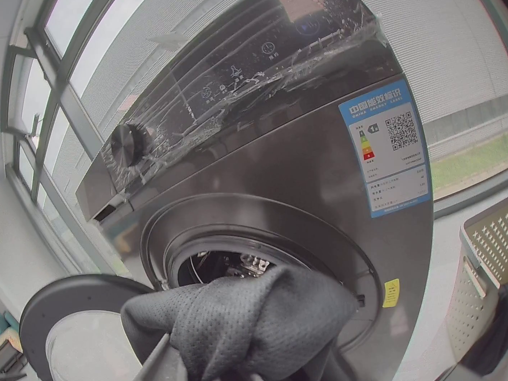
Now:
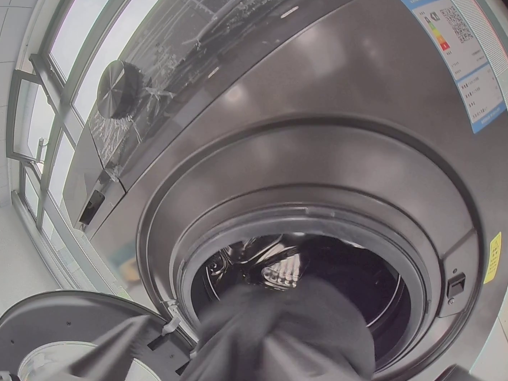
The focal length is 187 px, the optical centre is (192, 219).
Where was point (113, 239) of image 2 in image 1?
[121, 235]
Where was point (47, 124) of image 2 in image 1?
[42, 99]
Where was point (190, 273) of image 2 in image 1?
[177, 264]
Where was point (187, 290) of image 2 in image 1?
[175, 274]
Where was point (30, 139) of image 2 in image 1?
[25, 112]
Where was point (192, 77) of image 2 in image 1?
[180, 156]
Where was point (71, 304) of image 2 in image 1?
[91, 284]
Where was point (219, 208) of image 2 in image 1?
[196, 230]
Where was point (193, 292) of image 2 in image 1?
[179, 276]
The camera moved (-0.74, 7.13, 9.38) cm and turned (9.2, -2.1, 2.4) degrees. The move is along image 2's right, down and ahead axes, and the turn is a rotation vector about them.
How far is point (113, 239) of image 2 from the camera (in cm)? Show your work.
Match in image 1: (121, 235)
Lens distortion: small
Corrected for the turn = (121, 235) rotated by (-9.2, 2.1, -2.4) degrees = (128, 268)
Parallax in y = 268 − 239 = 29 px
Pixels from centre = 268 − 219 = 49 px
Depth = (focal length × move down − pixels from centre × move ahead) ÷ parallax = (187 × 7.13 − 49 × 9.38) ÷ 29 = (1333.31 − 459.62) ÷ 29 = 873.69 ÷ 29 = 30.1 cm
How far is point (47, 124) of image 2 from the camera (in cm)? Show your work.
Match in image 1: (42, 99)
Lens distortion: too large to triangulate
Depth ≈ 152.0 cm
